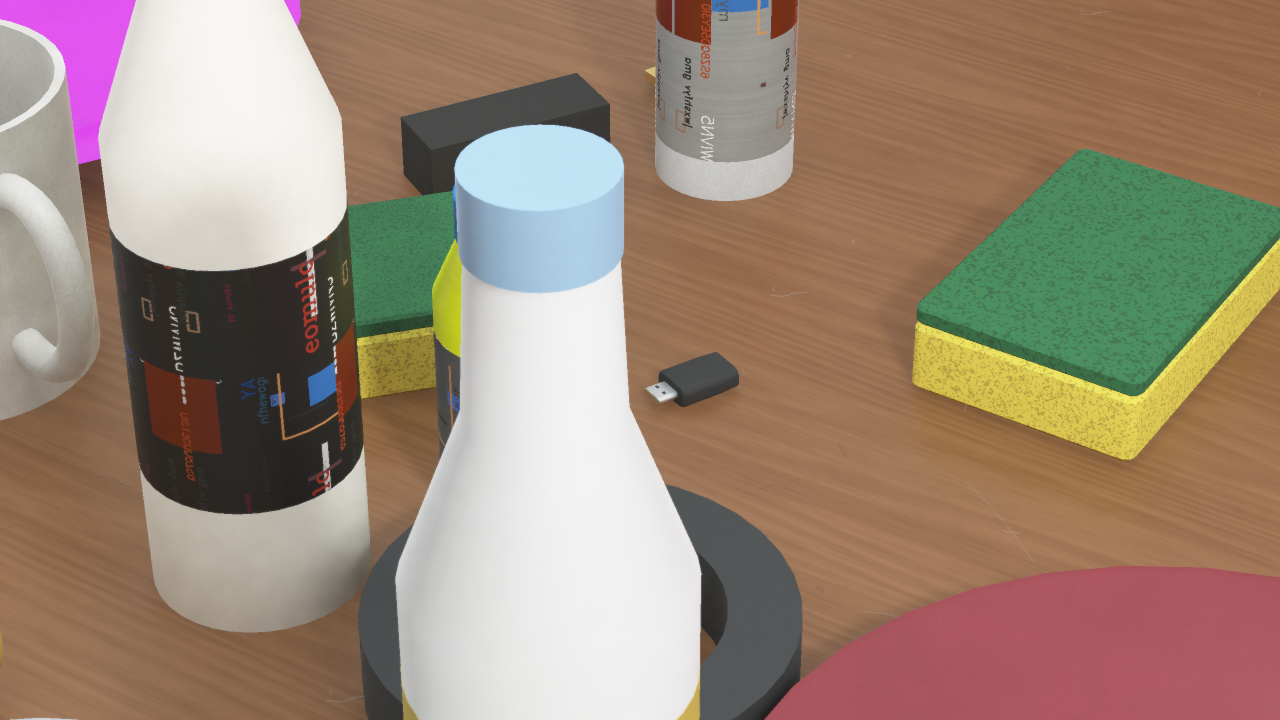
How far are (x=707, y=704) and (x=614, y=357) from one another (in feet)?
0.651

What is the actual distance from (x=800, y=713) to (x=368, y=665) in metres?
0.109

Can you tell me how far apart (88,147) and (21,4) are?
5.23 inches

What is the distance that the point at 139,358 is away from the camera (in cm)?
70.7

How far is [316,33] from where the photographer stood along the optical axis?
1.025 metres

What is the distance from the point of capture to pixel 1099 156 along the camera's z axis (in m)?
0.893

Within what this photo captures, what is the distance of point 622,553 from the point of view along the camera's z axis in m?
0.520

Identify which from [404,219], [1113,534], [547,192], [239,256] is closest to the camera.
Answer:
[547,192]

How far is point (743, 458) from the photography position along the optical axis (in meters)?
0.809

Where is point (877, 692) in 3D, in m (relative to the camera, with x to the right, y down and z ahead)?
(0.059, 0.083, 0.696)

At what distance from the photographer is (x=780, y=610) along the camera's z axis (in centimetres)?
71.5

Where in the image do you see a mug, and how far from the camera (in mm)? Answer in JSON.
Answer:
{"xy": [40, 230], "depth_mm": 769}

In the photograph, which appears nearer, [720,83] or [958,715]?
[958,715]

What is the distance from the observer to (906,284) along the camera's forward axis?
2.906 feet

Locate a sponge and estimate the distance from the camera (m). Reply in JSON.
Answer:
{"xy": [1099, 302], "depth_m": 0.823}

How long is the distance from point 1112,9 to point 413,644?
58.3 centimetres

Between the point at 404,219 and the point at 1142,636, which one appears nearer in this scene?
the point at 1142,636

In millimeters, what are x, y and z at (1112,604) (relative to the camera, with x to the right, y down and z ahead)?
(123, 64, 722)

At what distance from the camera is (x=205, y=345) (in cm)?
69.2
